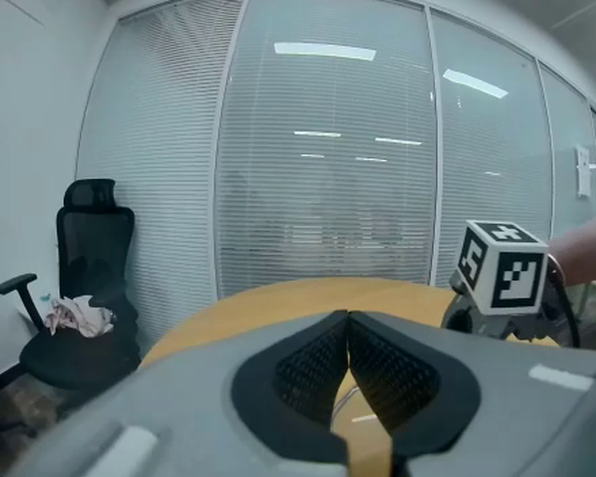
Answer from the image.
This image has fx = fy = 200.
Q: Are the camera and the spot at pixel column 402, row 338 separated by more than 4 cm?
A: Yep
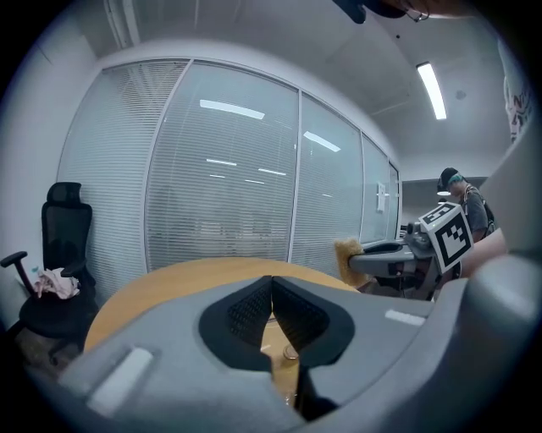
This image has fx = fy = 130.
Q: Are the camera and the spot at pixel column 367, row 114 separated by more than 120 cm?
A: Yep
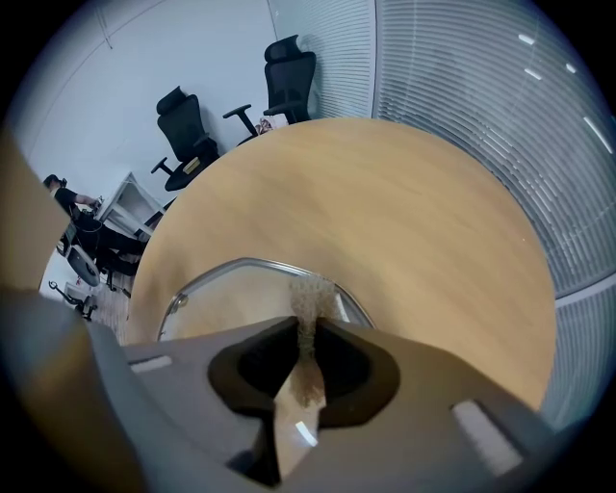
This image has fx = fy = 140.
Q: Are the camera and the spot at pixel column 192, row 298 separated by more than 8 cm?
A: Yep
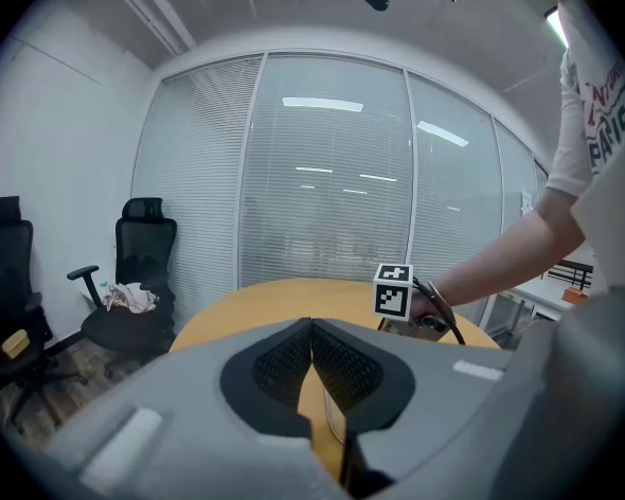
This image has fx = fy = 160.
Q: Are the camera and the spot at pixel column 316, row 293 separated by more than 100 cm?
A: Nope
